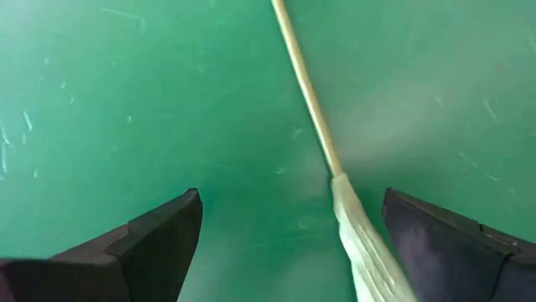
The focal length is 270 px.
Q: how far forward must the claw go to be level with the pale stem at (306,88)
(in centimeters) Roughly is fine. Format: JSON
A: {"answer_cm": 2}
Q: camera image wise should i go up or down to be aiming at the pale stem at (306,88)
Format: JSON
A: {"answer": "up"}
